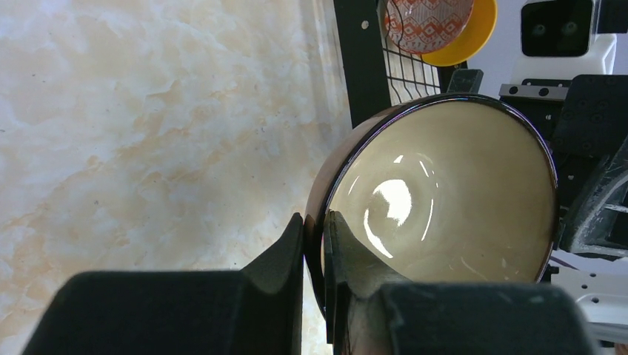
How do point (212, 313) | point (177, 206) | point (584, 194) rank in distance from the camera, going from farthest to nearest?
point (177, 206) → point (584, 194) → point (212, 313)

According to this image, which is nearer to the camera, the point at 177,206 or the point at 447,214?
the point at 447,214

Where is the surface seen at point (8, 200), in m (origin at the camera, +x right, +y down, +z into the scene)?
(-0.163, 0.012, 0.166)

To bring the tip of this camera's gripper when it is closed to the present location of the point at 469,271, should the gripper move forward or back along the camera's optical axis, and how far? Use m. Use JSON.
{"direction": "forward", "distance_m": 0.023}

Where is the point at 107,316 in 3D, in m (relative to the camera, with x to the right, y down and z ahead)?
(-0.021, 0.014, 0.031)

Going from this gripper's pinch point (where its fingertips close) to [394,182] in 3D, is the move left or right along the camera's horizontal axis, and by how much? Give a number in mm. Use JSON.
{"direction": "right", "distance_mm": 40}

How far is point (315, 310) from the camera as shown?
0.318 metres

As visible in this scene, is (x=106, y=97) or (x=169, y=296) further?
(x=106, y=97)

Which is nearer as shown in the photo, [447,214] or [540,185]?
[540,185]

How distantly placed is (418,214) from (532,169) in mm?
59

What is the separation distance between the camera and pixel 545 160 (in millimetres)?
150

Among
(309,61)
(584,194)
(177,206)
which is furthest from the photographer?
(309,61)

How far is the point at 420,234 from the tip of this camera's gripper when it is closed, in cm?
6.5

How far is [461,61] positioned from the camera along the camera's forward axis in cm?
47.4

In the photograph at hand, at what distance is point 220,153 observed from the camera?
0.849 feet

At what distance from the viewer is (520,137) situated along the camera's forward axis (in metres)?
0.147

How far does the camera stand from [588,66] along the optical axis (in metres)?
0.216

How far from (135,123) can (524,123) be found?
0.749ft

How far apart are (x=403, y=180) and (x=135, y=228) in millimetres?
173

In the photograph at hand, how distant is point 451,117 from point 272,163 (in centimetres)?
18.3

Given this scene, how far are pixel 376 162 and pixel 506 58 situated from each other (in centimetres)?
67.7

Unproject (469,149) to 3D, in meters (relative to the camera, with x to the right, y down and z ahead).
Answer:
(0.076, -0.014, 0.162)

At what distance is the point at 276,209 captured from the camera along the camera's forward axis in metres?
0.295

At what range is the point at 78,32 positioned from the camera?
0.643 feet

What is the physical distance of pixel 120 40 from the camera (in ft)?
0.698

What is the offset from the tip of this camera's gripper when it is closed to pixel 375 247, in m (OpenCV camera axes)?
(0.030, 0.018, 0.023)

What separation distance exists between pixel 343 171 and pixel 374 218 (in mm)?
61
